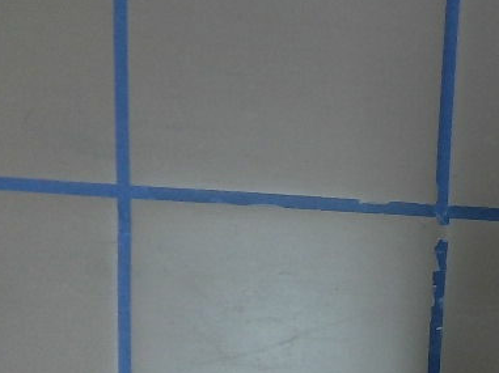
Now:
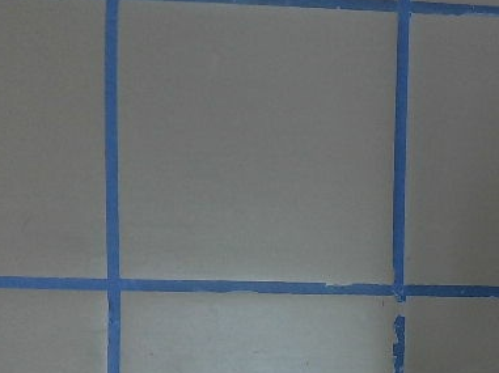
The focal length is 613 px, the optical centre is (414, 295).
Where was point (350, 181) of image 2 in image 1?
[392, 81]
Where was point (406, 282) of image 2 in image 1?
[451, 202]
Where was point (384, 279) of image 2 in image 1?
[426, 198]
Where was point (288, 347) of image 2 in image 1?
[316, 270]
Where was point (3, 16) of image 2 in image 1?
out of view
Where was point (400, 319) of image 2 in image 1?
[442, 245]
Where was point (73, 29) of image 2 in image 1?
out of view
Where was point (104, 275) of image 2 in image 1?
[113, 180]
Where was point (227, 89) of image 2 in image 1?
out of view
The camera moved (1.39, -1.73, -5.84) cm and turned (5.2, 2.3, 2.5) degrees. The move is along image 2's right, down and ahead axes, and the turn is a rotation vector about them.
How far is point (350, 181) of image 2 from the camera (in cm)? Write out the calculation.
Same point in image 1: (392, 81)
Lens distortion: small
Corrected for the turn = (392, 81) rotated by (-5.2, -2.3, -2.5) degrees = (360, 143)
Shift in y = 143 − 181 = -38 px
Pixels from centre = 143 − 295 = -152 px
Depth = (focal length × move down − pixels from centre × move ahead) / shift = (613 × (-1.73) − (-152) × (-5.84)) / (-38) = (-1060.49 − 887.68) / (-38) = -1948.17 / (-38) = 51.3 cm
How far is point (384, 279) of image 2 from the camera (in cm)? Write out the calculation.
Same point in image 1: (426, 198)
Lens distortion: small
Corrected for the turn = (426, 198) rotated by (-5.2, -2.3, -2.5) degrees = (398, 254)
Shift in y = 254 − 279 = -25 px
Pixels from centre = 254 − 295 = -41 px
Depth = (focal length × move down − pixels from centre × move ahead) / shift = (613 × (-1.73) − (-41) × (-5.84)) / (-25) = (-1060.49 − 239.44) / (-25) = -1299.93 / (-25) = 52.0 cm
